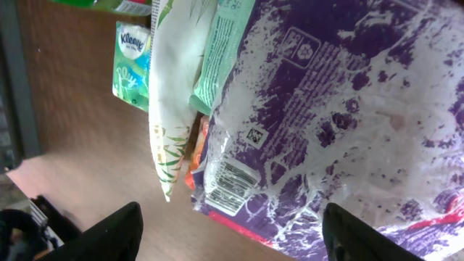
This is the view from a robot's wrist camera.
Input: Work out how the tool tip must move in its own frame to touch the mint-green packet at (133, 43). Use cm. Don't use digits.
Output: Nine centimetres to the left, five centimetres up, fifteen centimetres forward.
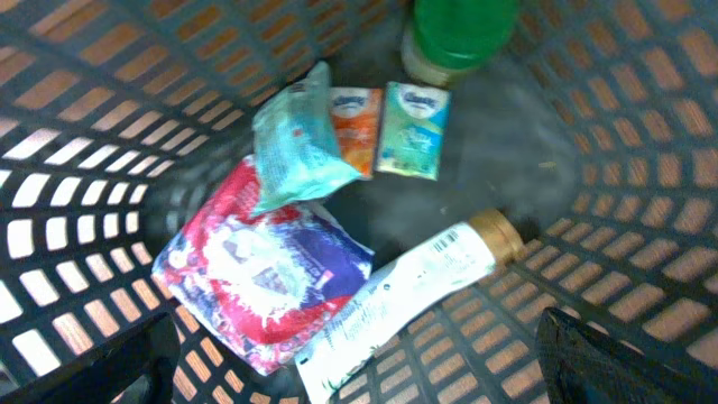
Input: Work out how the tool tip must move in its own frame to touch the green packet at (417, 104). Use cm. Don't use digits.
Output: Five centimetres to the right, one centimetre up, twenty-three centimetres forward.
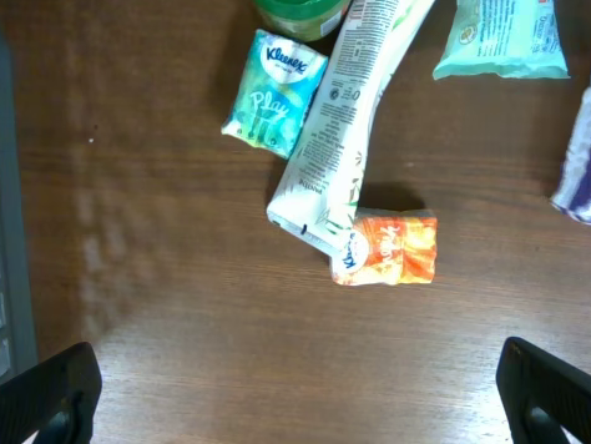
Input: Work out how the tool tip must move in its own frame to touch the teal pouch at (504, 43). Use cm. Don't use digits.
Output: Twelve centimetres to the right, six centimetres up, twenty centimetres forward.
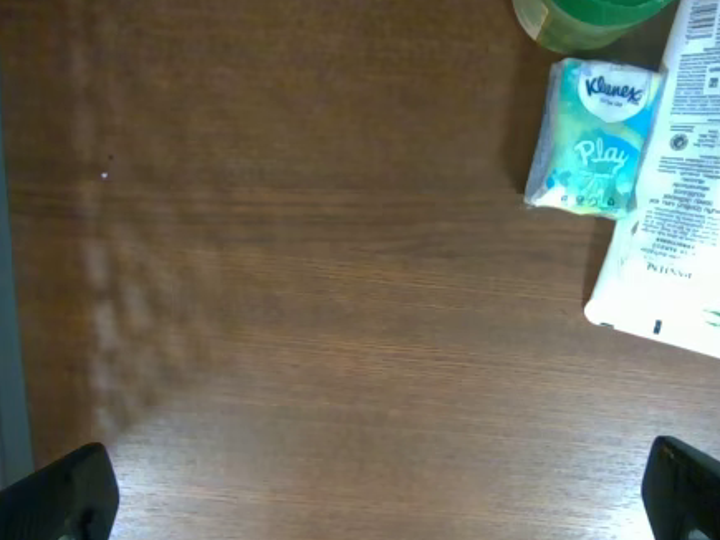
Input: Work out how the tool tip must move in its own frame to touch the teal pouch at (601, 91). Use cm. Don't use digits.
Output: Eleven centimetres to the right, four centimetres up, twenty centimetres forward.
